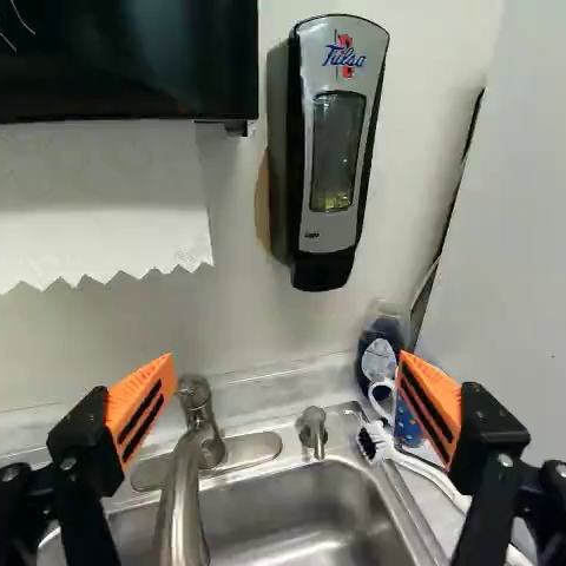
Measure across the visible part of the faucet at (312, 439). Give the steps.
Real span ≈ 8.9 cm
Endpoints: (309, 407), (315, 458)
Span in the image = √((315 − 309)² + (458 − 407)²) = 51 px
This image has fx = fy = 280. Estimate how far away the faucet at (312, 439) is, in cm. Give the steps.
Distance = focal length × real span ÷ span in the image = 280 × 8.9 ÷ 51 = 48.9 cm
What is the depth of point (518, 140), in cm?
32.9
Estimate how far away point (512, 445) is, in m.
0.11
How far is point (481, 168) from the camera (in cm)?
38.2
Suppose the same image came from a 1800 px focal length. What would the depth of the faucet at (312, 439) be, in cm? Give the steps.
Distance = focal length × real span ÷ span in the image = 1800 × 8.9 ÷ 51 = 314.1 cm
